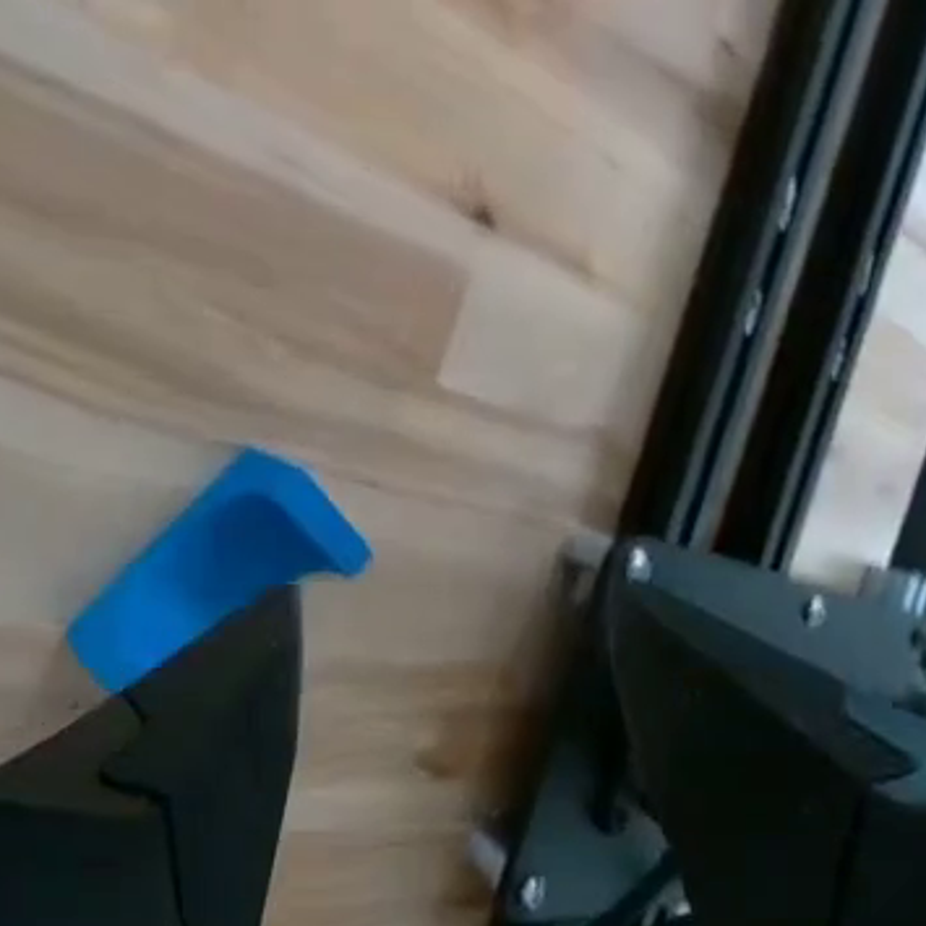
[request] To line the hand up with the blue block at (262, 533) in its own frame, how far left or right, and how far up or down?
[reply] left: 0.041 meters, down: 0.031 meters
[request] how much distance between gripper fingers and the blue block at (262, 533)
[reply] roughly 0.106 meters
